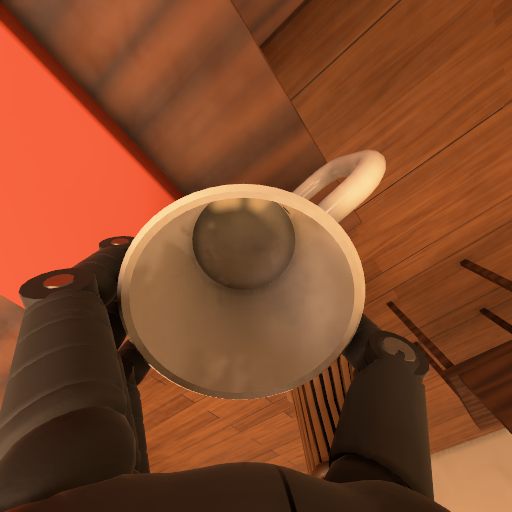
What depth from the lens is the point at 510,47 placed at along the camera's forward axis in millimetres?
739

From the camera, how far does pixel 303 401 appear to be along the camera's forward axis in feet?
2.645

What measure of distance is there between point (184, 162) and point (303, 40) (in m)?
0.854

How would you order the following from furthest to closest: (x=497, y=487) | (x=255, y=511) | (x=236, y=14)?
(x=497, y=487) > (x=236, y=14) > (x=255, y=511)

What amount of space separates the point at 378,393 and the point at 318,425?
0.862 meters

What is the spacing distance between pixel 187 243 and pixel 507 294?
6.012ft

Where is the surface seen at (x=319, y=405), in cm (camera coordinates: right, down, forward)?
(22.8, 53.6, 76.7)

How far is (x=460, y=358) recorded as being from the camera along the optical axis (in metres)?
1.434

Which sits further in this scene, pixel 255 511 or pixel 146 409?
pixel 146 409

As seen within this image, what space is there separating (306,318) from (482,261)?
59.88 inches

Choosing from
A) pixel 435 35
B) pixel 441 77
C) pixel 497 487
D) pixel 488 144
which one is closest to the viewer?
pixel 435 35

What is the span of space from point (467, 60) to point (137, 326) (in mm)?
1254

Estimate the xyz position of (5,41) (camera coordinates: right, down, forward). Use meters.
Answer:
(-0.147, -0.125, 0.125)

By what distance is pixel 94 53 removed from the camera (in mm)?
150

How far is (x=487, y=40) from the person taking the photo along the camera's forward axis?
0.728 meters

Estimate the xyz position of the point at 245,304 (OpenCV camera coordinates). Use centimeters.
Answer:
(-0.8, 3.5, 15.6)

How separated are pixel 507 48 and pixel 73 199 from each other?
134.5 cm

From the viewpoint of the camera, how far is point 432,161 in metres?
0.889

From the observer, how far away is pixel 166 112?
166 millimetres

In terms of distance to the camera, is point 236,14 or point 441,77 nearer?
point 236,14

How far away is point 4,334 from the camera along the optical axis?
0.254m

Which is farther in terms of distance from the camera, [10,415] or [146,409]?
[146,409]

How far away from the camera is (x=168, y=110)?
166 mm
